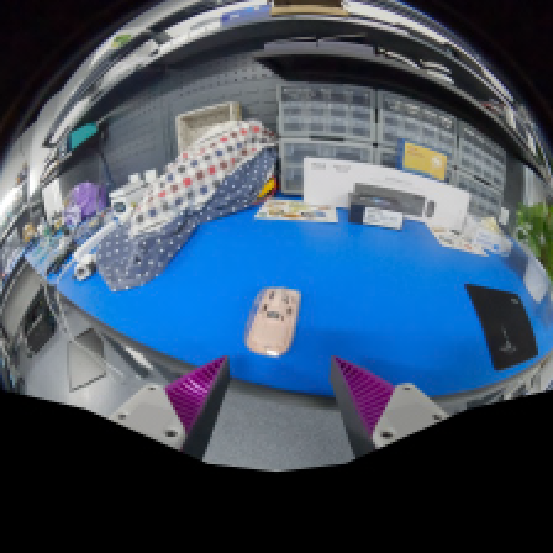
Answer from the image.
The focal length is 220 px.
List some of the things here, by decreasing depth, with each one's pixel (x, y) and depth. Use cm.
wicker basket: [191, 127]; 69.1 cm
yellow box: [420, 159]; 42.0 cm
polka dot cloth: [124, 260]; 38.8 cm
beige computer mouse: [272, 322]; 25.5 cm

